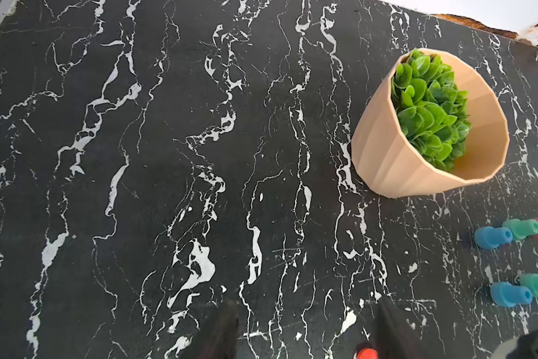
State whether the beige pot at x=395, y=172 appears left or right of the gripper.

I'm going with right.

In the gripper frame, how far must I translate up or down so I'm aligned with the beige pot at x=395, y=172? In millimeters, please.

You'd move 51mm down.

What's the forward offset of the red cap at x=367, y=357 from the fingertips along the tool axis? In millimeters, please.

The red cap at x=367, y=357 is 104mm ahead.

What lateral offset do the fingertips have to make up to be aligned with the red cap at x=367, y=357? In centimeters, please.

It comes to 5.8cm to the right.

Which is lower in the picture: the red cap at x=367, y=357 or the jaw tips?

The red cap at x=367, y=357 is lower in the picture.

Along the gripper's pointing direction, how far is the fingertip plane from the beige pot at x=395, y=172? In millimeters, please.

About 177mm, forward only.

